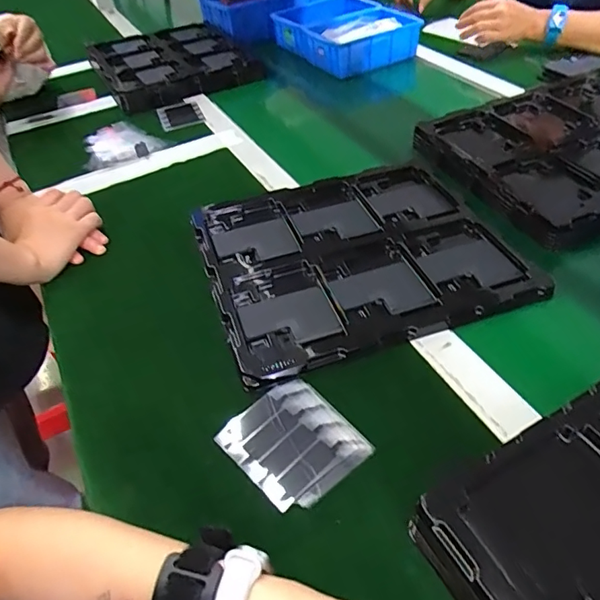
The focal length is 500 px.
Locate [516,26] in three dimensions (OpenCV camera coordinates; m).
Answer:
(0.408, -0.515, 0.935)

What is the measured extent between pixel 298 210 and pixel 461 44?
24.11 inches

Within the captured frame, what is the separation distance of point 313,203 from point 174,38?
613 millimetres

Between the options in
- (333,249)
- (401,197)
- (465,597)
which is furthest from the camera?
(401,197)

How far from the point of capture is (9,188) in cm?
61.8

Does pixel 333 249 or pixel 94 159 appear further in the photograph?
pixel 94 159

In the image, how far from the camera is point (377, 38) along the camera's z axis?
0.91 metres

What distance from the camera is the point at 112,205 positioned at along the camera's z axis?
69.2cm

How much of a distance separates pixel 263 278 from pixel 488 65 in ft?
2.41

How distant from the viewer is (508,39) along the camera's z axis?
3.102ft

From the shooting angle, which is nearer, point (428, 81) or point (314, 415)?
point (314, 415)

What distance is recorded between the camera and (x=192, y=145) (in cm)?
77.3

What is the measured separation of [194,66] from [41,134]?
0.30 metres

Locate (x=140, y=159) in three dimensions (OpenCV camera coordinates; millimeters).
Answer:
(-239, -211, 746)

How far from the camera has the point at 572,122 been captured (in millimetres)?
705

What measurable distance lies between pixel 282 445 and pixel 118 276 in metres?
0.32

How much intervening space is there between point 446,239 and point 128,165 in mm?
478

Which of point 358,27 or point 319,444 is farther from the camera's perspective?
point 358,27

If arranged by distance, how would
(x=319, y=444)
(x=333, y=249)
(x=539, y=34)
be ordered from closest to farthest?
(x=319, y=444) < (x=333, y=249) < (x=539, y=34)

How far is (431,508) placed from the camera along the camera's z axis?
1.023 ft

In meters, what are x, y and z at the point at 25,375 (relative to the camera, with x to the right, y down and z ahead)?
(-0.300, 0.083, 0.543)

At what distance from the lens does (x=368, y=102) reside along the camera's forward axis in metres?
1.03

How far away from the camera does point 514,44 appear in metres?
0.95
